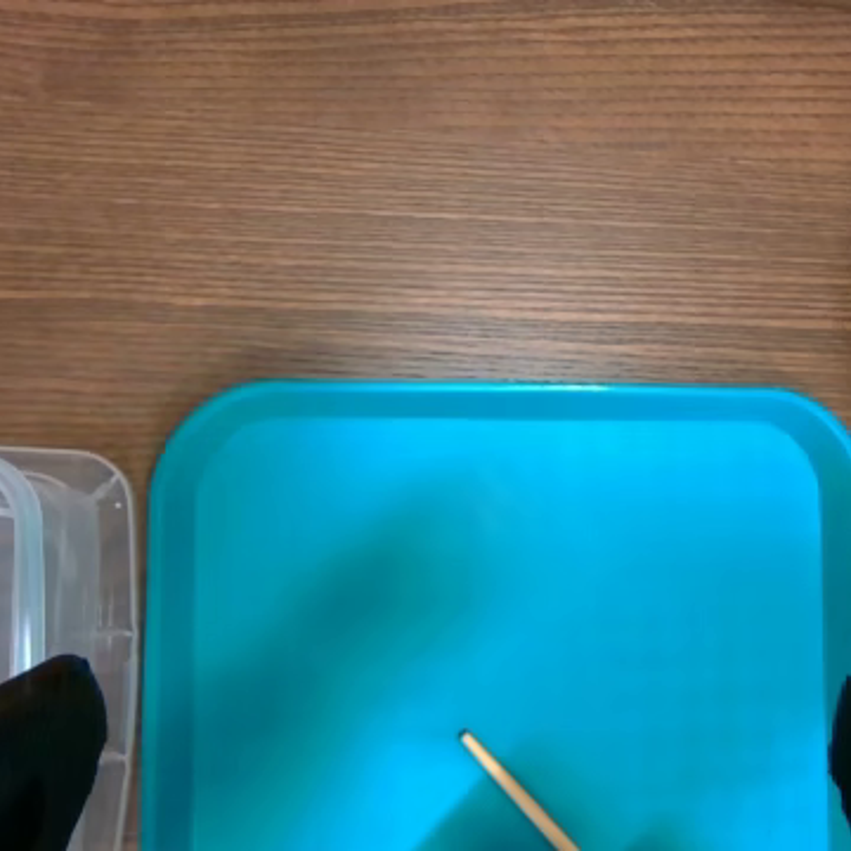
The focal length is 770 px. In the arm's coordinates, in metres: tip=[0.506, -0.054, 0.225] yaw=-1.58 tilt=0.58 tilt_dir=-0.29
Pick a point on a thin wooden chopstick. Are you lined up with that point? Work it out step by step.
Thin wooden chopstick: at (497, 771)
Going straight down, the gripper lands at: (370, 560)
Offset right in the image ≈ 0.053 m
Offset up in the image ≈ -0.086 m
Image right, in the arm's axes = (cos(yaw), sin(yaw)) = (cos(-1.58), sin(-1.58)) = (-0.009, -1.000)
Image up, in the arm's axes = (-sin(yaw), cos(yaw)) = (1.000, -0.009)
Move = offset right × image right + offset up × image up = 0.053 × (-0.009, -1.000) + (-0.086) × (1.000, -0.009) = (-0.086, -0.052) m
New position = tip + move = (0.506, -0.054) + (-0.086, -0.052) = (0.420, -0.106) m
Distance to move = √((-0.086)² + (-0.052)²) = 0.100 m
Lined up (within 0.02 m)? 0.100 ≥ 0.02, so no
